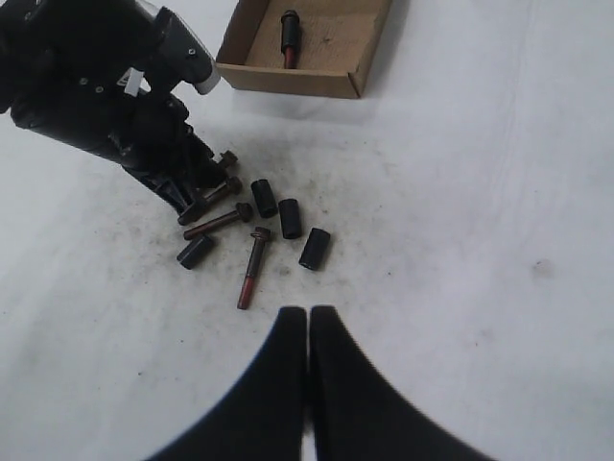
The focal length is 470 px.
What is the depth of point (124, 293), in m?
0.467
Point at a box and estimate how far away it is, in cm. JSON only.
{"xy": [342, 29], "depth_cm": 49.9}
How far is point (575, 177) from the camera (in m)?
0.367
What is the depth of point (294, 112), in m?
0.482
